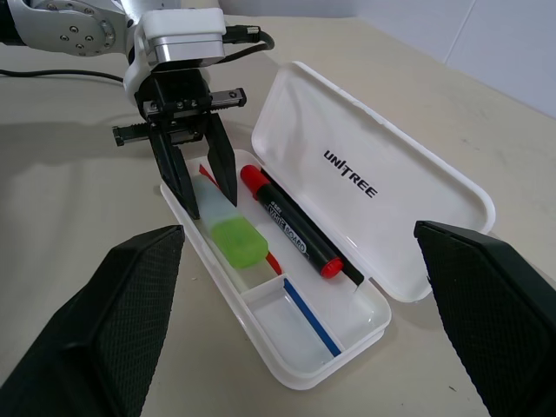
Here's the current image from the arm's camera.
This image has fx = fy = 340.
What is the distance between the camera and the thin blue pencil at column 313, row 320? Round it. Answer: approximately 22 centimeters
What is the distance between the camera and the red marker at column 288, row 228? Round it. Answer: approximately 27 centimeters
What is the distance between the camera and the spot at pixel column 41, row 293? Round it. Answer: approximately 22 centimeters
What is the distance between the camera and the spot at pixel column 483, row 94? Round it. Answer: approximately 59 centimeters
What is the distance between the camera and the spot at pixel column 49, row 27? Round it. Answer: approximately 25 centimeters
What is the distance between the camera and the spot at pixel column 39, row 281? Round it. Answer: approximately 22 centimeters
